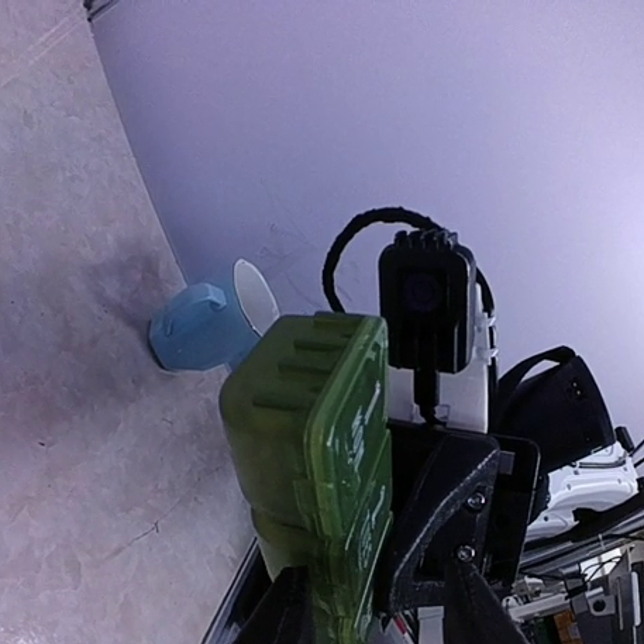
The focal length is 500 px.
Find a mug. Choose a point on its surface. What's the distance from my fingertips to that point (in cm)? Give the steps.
Where the fingertips would meet: pixel (378, 585), depth: about 9.4 cm
Mug: pixel (212, 324), depth: about 40.9 cm
Forward = object depth - fingertip depth = 40.9 - 9.4 = 31.5 cm
Right of the fingertips: about -13.7 cm
Down from the fingertips: about -6.3 cm
Straight-line distance = sqrt(forward^2 + right^2 + down^2) = sqrt(31.5^2 + (-13.7)^2 + (-6.3)^2) = 34.9 cm
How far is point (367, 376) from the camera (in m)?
0.098
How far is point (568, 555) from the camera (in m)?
0.662
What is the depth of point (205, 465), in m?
0.454
